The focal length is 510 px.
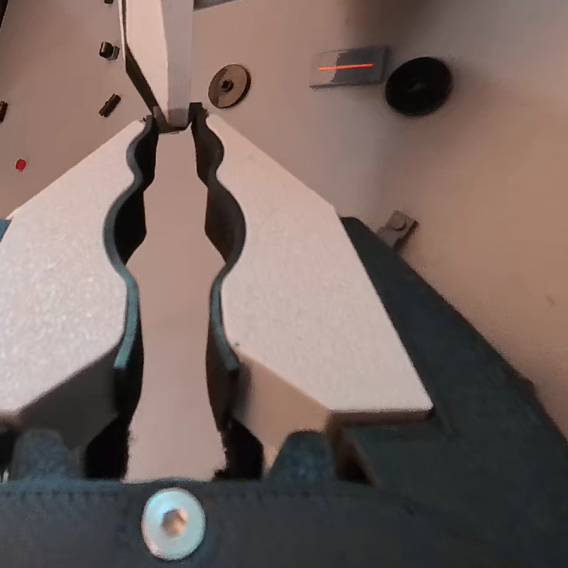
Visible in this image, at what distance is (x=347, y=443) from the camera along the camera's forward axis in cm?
6.9

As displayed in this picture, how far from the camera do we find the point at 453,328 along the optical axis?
0.273 ft

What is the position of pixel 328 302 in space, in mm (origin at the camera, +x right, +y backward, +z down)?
(6, -83, 2)

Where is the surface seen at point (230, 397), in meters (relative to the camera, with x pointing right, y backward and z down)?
(-0.009, -0.078, 0.015)

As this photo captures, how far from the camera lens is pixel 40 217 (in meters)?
0.09

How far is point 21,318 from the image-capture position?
0.234 feet

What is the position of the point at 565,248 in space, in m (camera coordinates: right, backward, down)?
(0.081, -0.175, -0.014)

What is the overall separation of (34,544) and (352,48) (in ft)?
0.69

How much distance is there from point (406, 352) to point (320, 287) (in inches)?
0.59

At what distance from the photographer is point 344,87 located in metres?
0.21

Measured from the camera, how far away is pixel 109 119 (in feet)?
0.93

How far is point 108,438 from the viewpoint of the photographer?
0.24 metres

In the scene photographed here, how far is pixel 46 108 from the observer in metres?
0.32

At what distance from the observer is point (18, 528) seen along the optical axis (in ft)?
0.17
